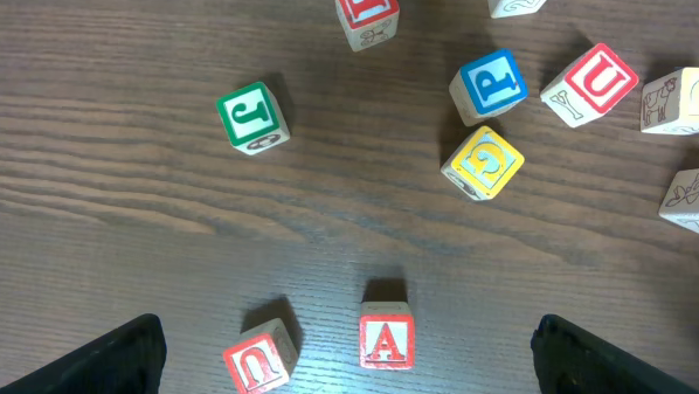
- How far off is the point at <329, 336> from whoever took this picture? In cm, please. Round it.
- ~24 centimetres.
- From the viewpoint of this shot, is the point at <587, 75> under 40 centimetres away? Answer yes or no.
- Yes.
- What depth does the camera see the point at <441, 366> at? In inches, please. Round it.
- ~9 inches.
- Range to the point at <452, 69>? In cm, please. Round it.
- ~24 centimetres.
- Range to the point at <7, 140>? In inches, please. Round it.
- ~10 inches.
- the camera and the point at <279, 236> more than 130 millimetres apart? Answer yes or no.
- Yes.
